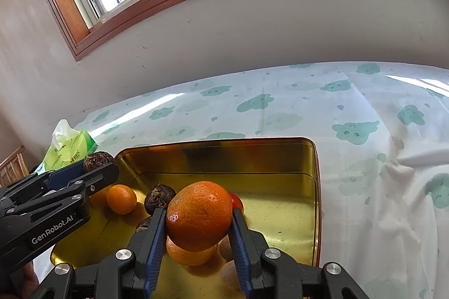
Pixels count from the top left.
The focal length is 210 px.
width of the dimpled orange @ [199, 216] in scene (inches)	1.4
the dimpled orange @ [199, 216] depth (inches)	4.0
